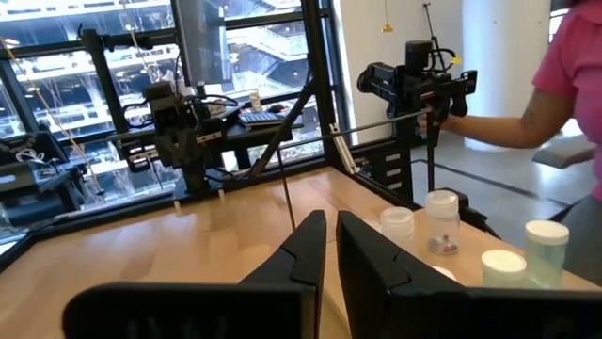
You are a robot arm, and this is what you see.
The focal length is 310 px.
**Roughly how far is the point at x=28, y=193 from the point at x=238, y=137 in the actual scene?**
Approx. 135 centimetres.

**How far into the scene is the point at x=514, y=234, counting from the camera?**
Approx. 169 centimetres.

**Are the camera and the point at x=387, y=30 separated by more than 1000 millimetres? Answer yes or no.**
Yes.

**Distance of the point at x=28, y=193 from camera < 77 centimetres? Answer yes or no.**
No.

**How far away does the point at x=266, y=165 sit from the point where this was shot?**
Approx. 88 centimetres.

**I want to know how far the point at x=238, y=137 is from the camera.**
Approx. 120 centimetres.

